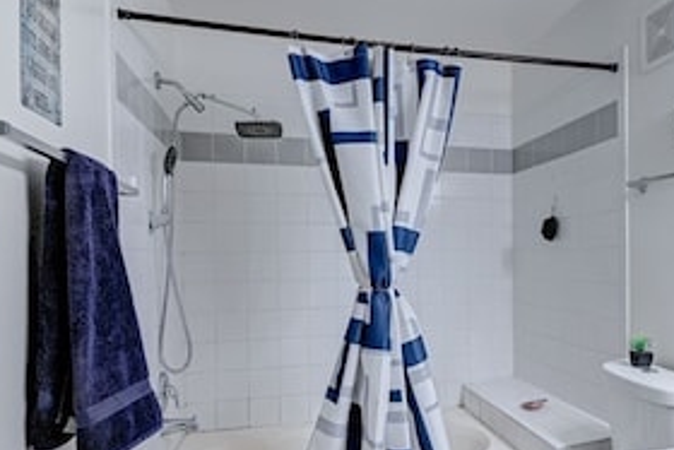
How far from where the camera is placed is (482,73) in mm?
3159

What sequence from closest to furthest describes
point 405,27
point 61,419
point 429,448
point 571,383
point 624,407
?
1. point 61,419
2. point 624,407
3. point 429,448
4. point 571,383
5. point 405,27

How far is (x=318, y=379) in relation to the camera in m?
3.01

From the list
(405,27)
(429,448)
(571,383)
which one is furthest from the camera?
(405,27)

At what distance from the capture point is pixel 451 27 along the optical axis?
110 inches

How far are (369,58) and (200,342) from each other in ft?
5.63

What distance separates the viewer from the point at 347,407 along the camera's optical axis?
1.95 metres

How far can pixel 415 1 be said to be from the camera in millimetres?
2528

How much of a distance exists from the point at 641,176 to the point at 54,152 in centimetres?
179

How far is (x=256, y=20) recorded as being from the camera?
9.46ft

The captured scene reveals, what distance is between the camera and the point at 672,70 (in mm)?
1735

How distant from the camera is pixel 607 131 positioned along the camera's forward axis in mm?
2144

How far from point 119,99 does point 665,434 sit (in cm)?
207

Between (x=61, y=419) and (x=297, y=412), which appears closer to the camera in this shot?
(x=61, y=419)

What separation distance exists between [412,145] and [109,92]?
98 centimetres

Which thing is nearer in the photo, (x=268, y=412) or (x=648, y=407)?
(x=648, y=407)

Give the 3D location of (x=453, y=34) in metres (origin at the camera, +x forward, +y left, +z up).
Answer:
(2.89, -0.65, 0.99)

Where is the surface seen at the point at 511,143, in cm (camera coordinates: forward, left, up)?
(319, -108, 49)

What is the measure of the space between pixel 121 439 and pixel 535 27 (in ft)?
8.18

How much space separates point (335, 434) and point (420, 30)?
6.56 ft

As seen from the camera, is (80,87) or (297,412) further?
(297,412)

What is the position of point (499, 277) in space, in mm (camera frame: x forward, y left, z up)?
(3133, -997, -315)

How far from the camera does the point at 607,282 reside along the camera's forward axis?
2111 mm
